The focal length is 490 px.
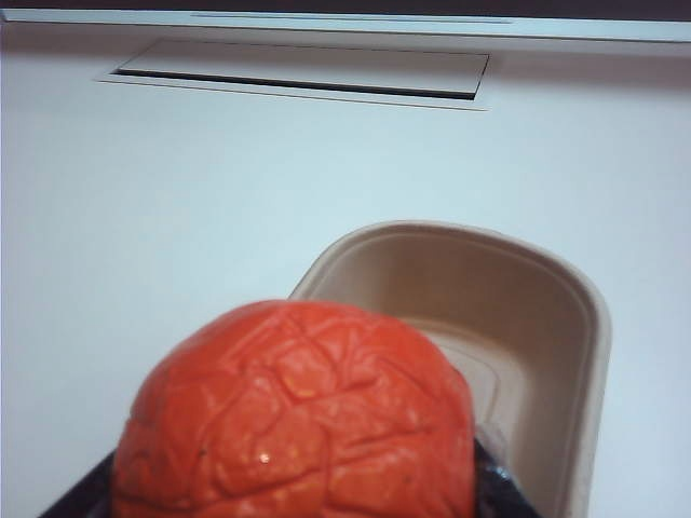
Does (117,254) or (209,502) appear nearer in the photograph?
(209,502)

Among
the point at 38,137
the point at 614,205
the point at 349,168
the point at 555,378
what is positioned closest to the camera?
the point at 555,378

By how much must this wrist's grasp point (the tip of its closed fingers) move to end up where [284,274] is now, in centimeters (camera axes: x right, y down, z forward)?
(-2.9, -2.8, 17.7)

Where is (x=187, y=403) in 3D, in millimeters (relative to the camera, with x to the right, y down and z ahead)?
(-26, 23, 79)

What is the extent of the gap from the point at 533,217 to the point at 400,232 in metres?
0.111

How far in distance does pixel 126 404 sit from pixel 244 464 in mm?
175

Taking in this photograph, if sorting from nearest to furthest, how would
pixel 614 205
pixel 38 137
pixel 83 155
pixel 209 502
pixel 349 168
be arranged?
pixel 209 502
pixel 614 205
pixel 349 168
pixel 83 155
pixel 38 137

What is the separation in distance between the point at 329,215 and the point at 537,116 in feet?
0.612

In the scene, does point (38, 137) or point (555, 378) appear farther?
point (38, 137)

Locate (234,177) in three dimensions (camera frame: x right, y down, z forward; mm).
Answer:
(-83, -57, 349)

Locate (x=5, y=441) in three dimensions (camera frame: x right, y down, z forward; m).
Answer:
(-0.150, 0.080, 0.212)

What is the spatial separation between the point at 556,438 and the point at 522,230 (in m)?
0.148

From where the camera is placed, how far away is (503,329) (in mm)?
214

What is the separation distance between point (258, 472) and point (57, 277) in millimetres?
267

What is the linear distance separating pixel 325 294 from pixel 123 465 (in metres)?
0.126

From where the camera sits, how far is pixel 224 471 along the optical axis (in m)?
0.072

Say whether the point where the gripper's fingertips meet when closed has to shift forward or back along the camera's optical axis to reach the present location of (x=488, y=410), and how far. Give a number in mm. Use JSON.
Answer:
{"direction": "forward", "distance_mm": 104}

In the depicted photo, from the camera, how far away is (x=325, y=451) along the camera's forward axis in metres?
0.076

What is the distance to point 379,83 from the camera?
44.0 centimetres

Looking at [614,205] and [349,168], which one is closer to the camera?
[614,205]

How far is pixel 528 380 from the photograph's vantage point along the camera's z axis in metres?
0.203

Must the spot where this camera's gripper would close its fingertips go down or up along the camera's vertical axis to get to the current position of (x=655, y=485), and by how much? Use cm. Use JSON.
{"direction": "down", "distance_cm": 4.5}

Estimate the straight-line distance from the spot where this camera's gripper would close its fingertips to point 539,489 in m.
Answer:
0.093

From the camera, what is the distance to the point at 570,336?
18.1 cm

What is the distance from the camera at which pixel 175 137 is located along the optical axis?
0.399m

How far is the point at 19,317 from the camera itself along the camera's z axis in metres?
0.266

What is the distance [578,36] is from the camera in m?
0.473
